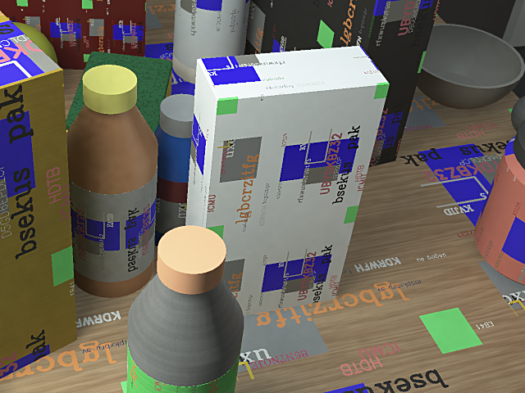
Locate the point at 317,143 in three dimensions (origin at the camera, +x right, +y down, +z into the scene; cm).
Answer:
(3.1, -2.9, 46.3)

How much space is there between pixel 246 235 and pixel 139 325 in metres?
0.126

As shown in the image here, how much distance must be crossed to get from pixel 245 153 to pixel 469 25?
1886 millimetres

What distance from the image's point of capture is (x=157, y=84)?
26.33 inches

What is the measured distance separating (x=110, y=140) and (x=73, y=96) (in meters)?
0.254

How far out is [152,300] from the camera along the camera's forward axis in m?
0.377

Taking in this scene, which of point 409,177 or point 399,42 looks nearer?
point 399,42

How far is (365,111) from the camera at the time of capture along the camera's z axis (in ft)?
1.504

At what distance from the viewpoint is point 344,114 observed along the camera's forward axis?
455 millimetres

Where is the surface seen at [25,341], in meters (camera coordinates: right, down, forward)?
(-0.137, 0.084, 0.482)

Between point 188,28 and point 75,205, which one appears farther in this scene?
point 188,28

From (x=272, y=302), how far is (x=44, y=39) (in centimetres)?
29.1

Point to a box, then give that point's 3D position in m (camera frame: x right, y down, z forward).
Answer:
(283,167), at (0.012, -0.016, 0.466)

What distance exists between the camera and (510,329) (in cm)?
56.2

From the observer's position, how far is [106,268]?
20.69 inches

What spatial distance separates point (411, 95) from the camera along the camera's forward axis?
2.112 ft

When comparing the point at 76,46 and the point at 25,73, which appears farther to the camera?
the point at 76,46

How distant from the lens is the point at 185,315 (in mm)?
370
